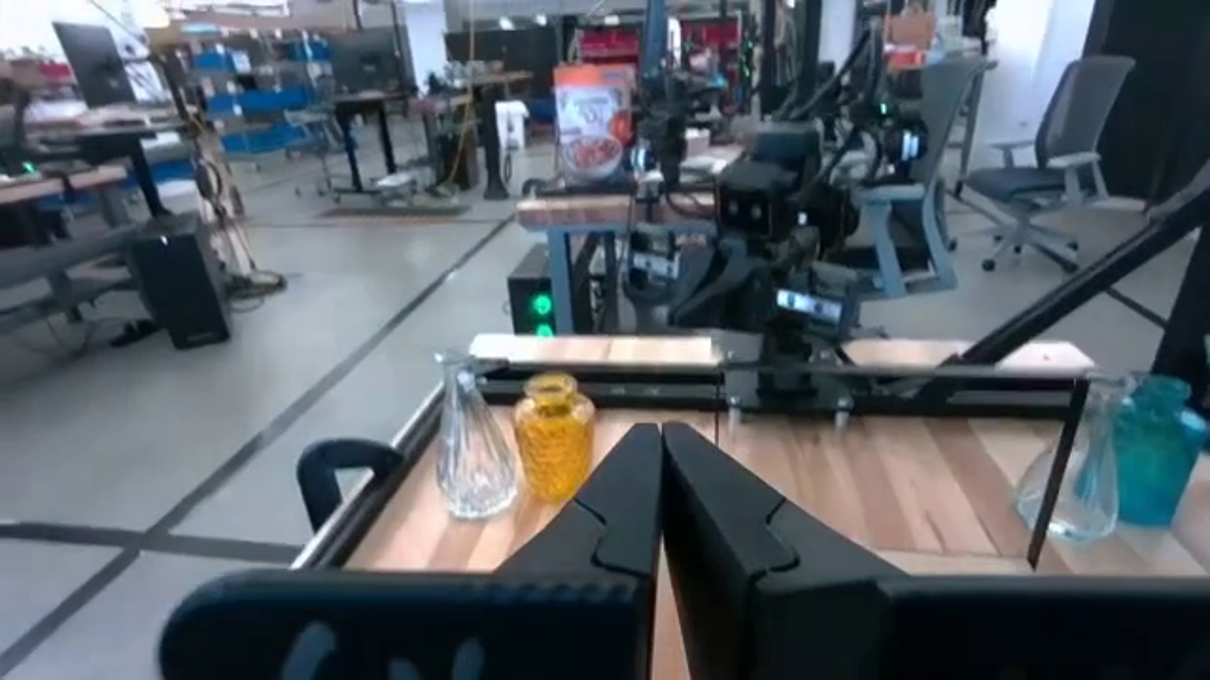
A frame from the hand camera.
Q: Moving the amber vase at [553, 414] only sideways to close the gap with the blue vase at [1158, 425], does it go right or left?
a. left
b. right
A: b
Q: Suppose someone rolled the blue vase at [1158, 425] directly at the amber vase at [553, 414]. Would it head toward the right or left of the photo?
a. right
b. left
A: b
